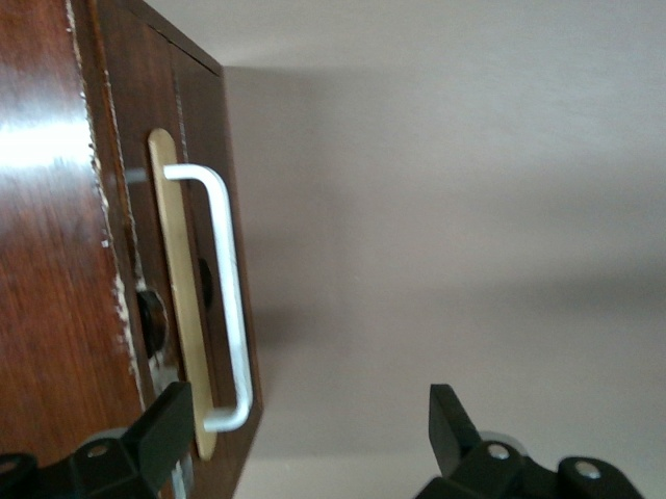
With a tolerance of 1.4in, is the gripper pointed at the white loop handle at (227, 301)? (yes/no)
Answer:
no
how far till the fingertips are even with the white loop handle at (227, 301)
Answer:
75mm
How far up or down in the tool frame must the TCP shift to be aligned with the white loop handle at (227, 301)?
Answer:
28mm up
